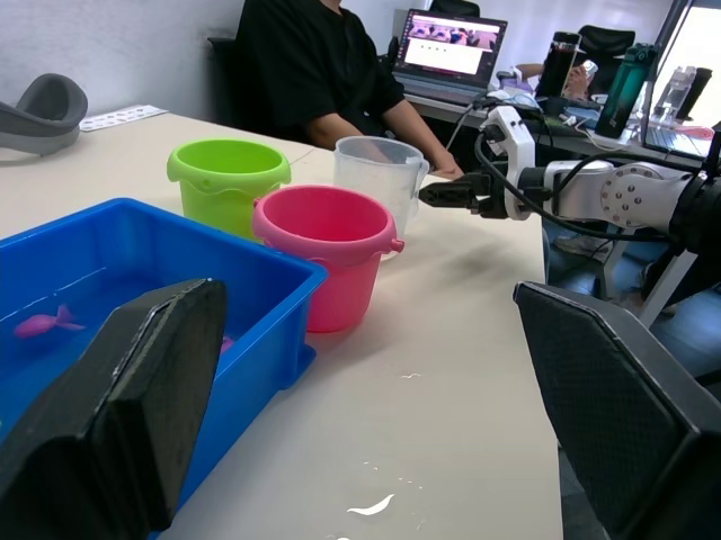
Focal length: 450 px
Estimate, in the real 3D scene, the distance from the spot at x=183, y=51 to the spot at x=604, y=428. 109.3 cm
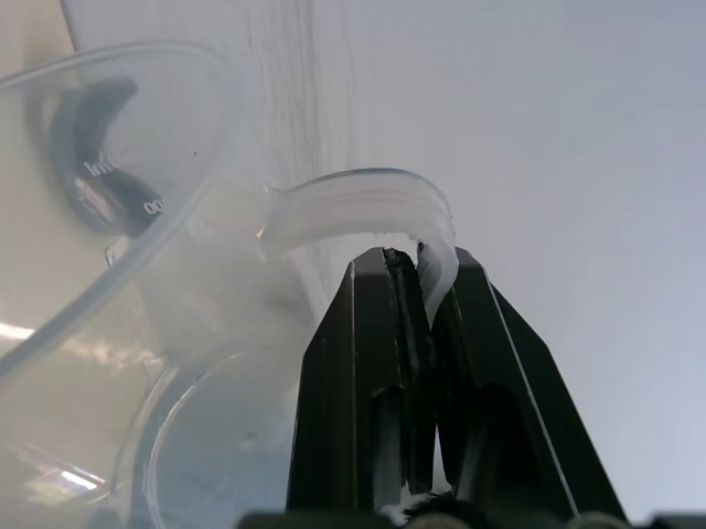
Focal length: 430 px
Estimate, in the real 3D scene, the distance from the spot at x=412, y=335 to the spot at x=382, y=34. 51.1 cm
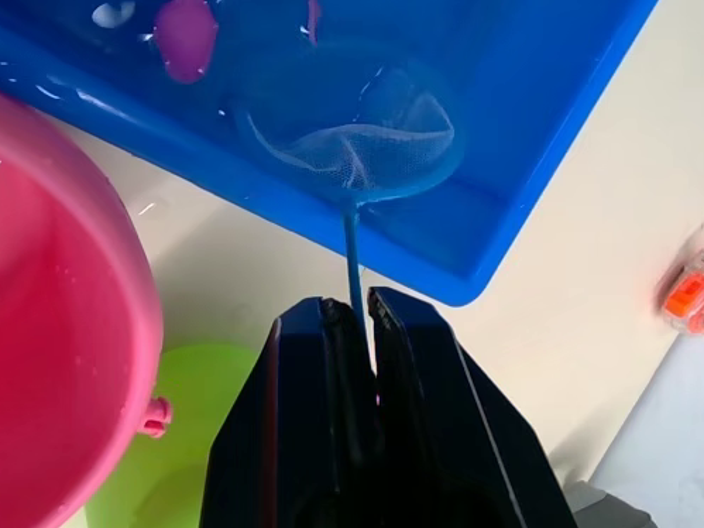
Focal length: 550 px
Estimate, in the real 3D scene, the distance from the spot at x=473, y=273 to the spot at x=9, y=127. 14.6 cm
